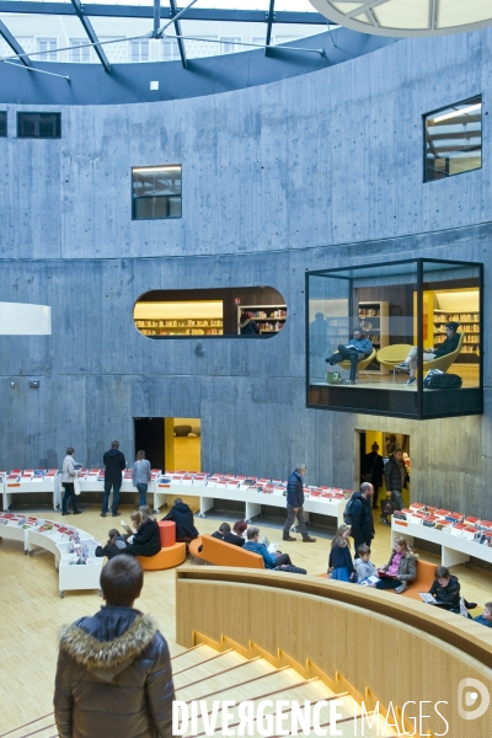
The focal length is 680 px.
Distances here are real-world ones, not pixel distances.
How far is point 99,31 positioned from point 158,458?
1069 cm

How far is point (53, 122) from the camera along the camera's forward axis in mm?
15297

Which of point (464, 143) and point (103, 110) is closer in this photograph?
point (464, 143)

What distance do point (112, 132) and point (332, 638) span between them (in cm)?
1262

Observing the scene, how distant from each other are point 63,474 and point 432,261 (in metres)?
8.47

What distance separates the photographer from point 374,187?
12539 mm

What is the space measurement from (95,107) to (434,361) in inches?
387

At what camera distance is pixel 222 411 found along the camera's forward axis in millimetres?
14797

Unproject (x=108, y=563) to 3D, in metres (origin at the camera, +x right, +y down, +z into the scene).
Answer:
(-0.57, 0.81, 2.83)

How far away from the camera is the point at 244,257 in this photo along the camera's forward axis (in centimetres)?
1439

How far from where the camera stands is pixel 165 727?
8.87ft

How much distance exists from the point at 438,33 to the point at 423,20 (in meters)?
0.39

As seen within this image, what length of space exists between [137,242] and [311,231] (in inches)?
160

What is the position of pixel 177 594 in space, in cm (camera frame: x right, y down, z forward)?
(-81, 269, 809)

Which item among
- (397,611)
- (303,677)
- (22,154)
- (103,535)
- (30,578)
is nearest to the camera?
(397,611)

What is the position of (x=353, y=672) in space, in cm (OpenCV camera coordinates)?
(89, 252, 564)

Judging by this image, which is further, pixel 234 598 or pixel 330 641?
pixel 234 598

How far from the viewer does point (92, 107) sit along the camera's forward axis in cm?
1524

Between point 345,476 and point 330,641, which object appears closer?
point 330,641

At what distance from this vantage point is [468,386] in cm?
1070

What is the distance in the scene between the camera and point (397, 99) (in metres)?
12.1

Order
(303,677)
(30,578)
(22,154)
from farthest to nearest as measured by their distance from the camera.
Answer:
(22,154)
(30,578)
(303,677)

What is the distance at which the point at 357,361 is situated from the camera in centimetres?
1117
